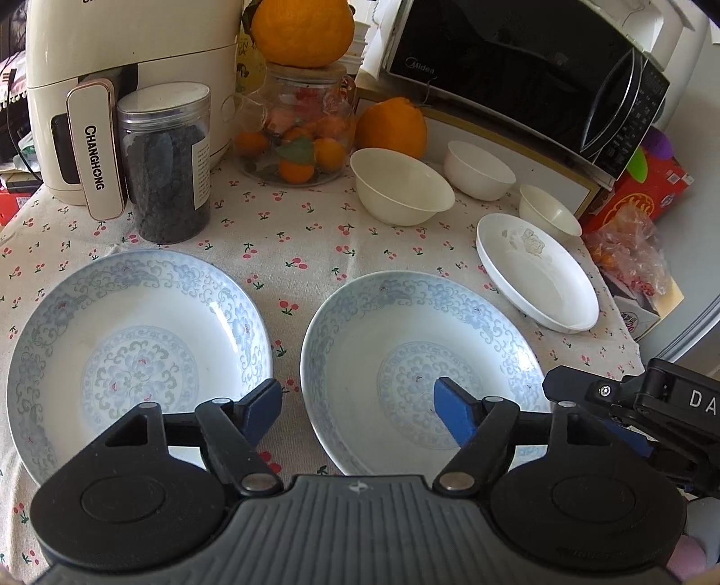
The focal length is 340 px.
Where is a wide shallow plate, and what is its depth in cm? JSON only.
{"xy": [158, 326], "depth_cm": 19.1}
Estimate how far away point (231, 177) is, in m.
0.319
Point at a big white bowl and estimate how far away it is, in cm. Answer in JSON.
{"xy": [528, 267], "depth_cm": 36.4}
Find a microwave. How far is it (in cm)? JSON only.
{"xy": [548, 65], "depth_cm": 31.9}
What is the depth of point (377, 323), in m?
0.236
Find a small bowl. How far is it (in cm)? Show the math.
Position in the image: (398, 190)
Edge pixels: (352, 169), (444, 210)
Span in the image = sqrt((444 - 352)**2 + (210 - 169)**2) = 101 px
Physical span ~ 10.2 cm
Depth = focal length * physical span / span in the image = 340 * 10.2 / 101 = 34.3 cm
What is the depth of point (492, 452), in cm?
6.9
